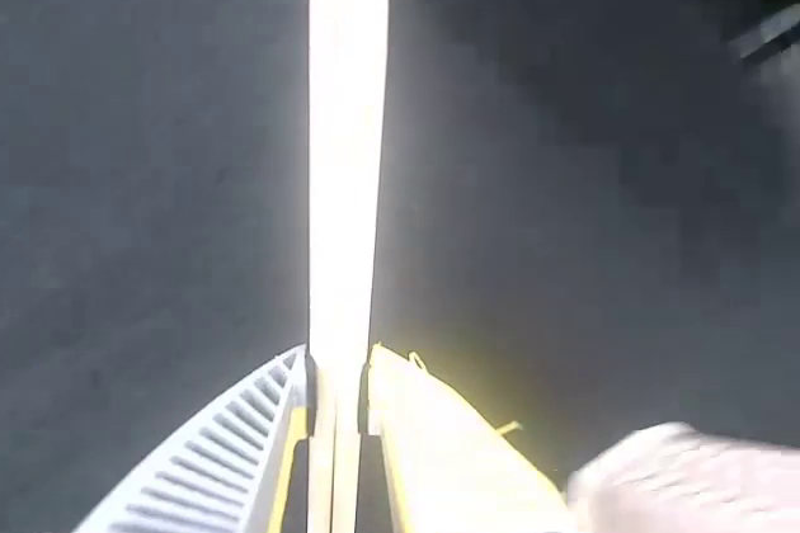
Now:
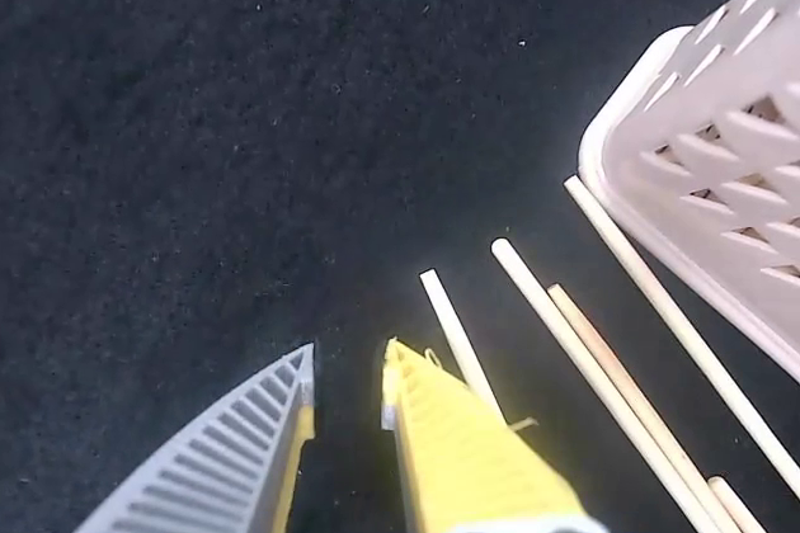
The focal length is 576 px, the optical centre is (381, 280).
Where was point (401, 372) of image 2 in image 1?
moved
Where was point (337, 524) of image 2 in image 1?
out of view
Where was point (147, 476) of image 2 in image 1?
on the gripper
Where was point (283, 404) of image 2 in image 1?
on the gripper
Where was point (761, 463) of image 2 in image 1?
out of view
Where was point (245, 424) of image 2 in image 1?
on the gripper
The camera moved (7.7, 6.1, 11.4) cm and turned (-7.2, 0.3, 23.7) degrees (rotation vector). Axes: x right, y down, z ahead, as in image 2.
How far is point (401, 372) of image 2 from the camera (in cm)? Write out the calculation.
In image 1: it moved, so can't triangulate
Estimated depth ≈ 12.2 cm
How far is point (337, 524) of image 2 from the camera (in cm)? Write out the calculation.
In image 1: out of view, so can't triangulate
Estimated depth ≈ 16.2 cm
